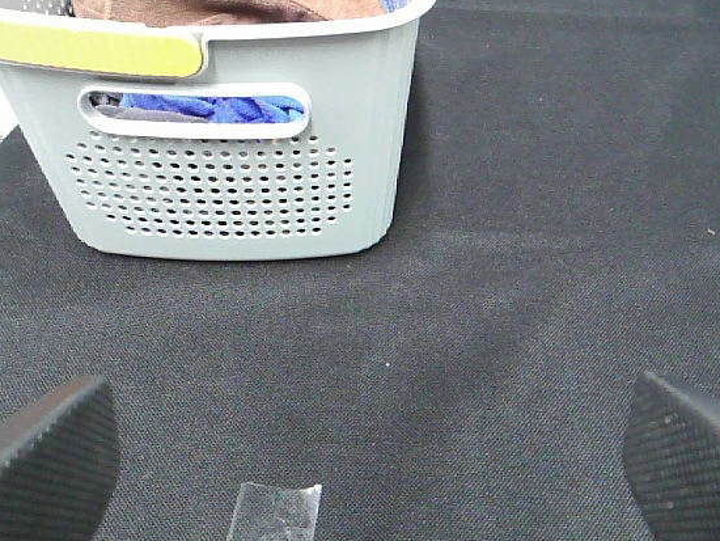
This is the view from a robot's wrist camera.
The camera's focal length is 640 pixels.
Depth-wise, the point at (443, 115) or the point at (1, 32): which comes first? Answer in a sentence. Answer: Between the point at (443, 115) and the point at (1, 32), the one closer to the camera is the point at (1, 32).
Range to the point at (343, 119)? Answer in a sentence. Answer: Measured from the camera, the point at (343, 119) is 337 millimetres away.
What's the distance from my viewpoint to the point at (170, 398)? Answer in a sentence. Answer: The point at (170, 398) is at a depth of 378 millimetres.
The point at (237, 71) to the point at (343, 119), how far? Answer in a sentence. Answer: The direct distance between the point at (237, 71) and the point at (343, 119) works out to 62 millimetres.
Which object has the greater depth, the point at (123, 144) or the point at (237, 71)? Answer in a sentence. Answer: Ranking the point at (123, 144) and the point at (237, 71) by depth, the farther comes out as the point at (123, 144).
